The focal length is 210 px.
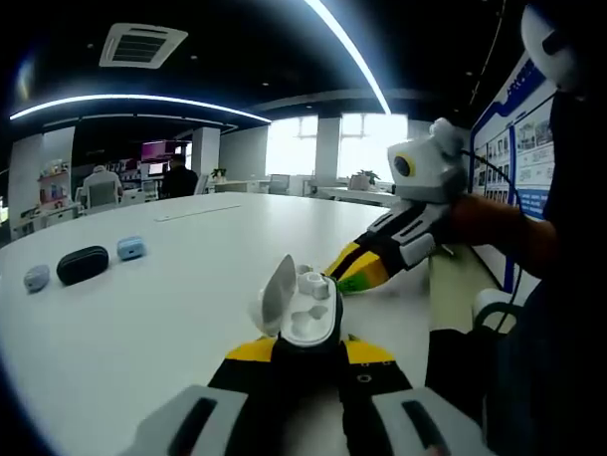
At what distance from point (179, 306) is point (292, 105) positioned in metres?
5.03

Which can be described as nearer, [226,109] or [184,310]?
[184,310]

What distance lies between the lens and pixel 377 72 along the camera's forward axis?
260.6 cm

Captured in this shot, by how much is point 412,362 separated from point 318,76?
4.10m

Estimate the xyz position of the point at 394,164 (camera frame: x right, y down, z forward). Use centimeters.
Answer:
(9.3, -6.6, 19.5)

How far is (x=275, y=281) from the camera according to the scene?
102 millimetres

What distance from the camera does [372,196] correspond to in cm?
212.2

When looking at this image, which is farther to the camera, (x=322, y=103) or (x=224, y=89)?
(x=322, y=103)

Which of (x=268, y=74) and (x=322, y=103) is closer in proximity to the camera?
(x=268, y=74)

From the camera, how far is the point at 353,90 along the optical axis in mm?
3530

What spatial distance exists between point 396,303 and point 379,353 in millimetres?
102

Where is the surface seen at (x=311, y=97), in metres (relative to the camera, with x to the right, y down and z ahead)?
(0.165, -2.867, 3.959)

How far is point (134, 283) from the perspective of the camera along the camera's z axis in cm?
16.7

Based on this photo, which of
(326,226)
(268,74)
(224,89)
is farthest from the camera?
(224,89)

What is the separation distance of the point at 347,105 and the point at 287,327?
16.818 ft

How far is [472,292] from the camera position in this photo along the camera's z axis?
1.46 m

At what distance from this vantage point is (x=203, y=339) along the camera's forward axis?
0.12 meters

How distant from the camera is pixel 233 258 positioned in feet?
0.84

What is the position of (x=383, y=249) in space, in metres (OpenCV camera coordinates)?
(0.068, 0.018, 0.170)

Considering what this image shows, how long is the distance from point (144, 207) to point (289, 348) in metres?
0.89

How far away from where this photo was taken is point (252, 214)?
0.54m

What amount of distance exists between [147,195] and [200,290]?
3.76 meters

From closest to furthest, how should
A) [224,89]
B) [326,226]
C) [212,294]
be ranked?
[212,294] < [326,226] < [224,89]
